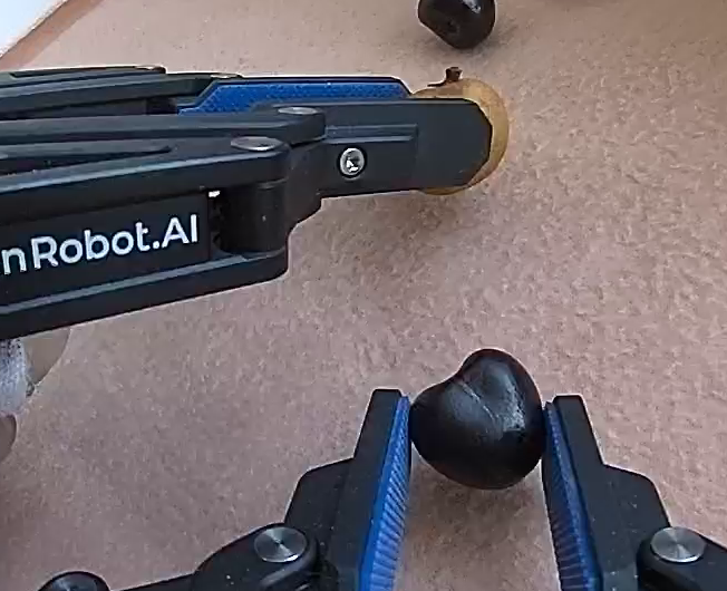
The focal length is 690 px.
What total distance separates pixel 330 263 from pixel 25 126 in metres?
0.094

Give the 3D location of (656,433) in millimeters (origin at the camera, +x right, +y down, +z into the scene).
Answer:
(57, 28, 126)

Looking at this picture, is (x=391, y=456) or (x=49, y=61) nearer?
(x=391, y=456)

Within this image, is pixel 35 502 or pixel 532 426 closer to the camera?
pixel 532 426

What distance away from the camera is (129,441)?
0.165m

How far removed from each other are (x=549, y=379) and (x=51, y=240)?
0.104 m

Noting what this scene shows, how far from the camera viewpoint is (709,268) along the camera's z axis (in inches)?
5.52

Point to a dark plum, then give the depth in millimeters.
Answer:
(476, 420), 117 millimeters

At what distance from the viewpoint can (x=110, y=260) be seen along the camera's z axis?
0.255 feet

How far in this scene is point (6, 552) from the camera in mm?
158

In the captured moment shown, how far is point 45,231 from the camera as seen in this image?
7.2 centimetres

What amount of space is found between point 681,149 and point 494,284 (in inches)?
2.42

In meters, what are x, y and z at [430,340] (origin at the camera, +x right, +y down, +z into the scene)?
(0.015, 0.010, 0.156)

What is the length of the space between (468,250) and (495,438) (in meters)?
0.061

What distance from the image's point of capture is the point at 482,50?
20.5 cm

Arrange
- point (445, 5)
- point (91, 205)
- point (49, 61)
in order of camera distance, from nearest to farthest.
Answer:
1. point (91, 205)
2. point (445, 5)
3. point (49, 61)

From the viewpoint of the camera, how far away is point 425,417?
0.121 m

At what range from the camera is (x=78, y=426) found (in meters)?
0.173
